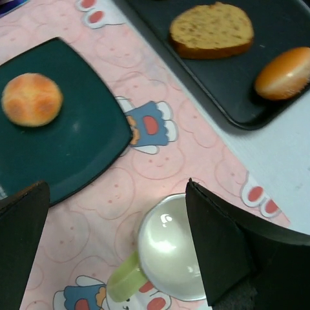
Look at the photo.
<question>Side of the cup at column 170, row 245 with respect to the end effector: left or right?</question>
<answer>right</answer>
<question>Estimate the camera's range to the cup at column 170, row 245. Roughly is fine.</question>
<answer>around 218 millimeters</answer>
